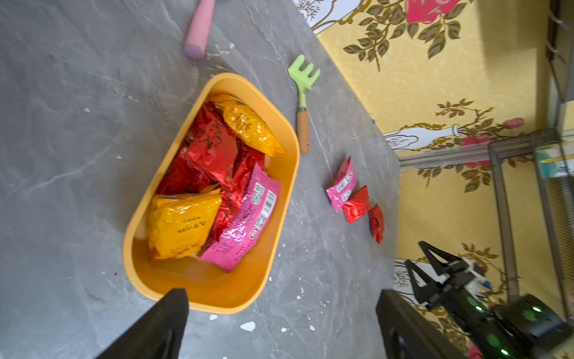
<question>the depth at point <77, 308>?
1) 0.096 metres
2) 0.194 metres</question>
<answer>2</answer>
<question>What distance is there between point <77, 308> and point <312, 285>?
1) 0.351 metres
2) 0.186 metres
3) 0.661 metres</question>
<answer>1</answer>
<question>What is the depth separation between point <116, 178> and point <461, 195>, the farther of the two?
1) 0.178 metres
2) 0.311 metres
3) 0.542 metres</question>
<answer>3</answer>
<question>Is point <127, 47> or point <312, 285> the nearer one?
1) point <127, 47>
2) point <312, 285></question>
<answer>1</answer>
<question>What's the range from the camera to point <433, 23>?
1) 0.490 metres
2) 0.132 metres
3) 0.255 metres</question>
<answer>1</answer>
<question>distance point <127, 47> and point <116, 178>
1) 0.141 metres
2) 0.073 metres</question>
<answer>1</answer>
